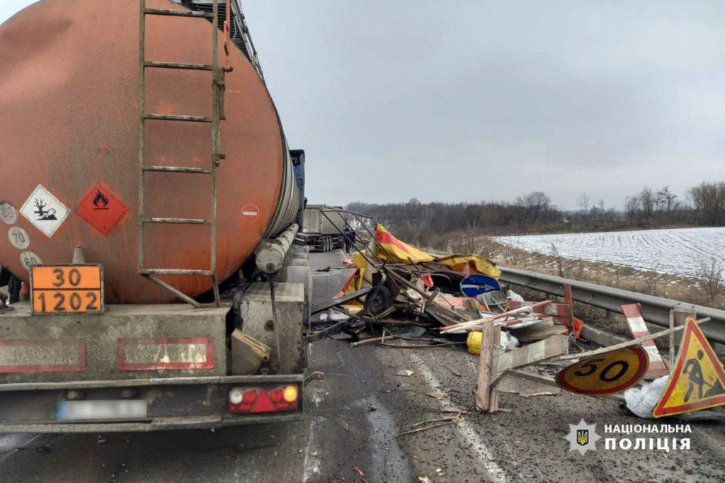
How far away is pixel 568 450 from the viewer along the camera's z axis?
350 cm

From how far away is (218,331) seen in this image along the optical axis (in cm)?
306

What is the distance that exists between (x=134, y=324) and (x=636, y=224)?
90.8 metres

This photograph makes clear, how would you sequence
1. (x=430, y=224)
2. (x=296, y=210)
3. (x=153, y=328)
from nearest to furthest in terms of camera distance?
(x=153, y=328), (x=296, y=210), (x=430, y=224)

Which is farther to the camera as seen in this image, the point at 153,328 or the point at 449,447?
the point at 449,447

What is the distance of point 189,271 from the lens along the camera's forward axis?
118 inches

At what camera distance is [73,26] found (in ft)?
10.4

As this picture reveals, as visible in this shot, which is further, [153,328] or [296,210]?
[296,210]

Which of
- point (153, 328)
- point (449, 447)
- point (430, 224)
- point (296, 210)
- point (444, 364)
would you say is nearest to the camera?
point (153, 328)

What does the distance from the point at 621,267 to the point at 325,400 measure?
1880 centimetres

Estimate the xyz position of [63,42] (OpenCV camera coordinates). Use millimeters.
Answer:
(-2038, -1353, 3168)

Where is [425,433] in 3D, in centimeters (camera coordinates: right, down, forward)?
(52, 158, 384)

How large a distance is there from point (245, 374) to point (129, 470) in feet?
3.65

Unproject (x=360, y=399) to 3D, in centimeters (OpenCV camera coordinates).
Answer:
(-2, 158, 466)

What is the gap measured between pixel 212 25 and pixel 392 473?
328 centimetres

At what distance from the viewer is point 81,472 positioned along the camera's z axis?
10.6ft

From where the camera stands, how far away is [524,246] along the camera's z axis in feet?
108

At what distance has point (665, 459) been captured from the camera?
3.36 meters

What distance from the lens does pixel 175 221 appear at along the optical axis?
2916mm

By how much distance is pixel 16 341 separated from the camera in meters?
2.94

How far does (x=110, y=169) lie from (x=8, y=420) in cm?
172

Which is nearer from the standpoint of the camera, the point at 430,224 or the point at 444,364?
the point at 444,364

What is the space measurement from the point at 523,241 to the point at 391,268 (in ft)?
115
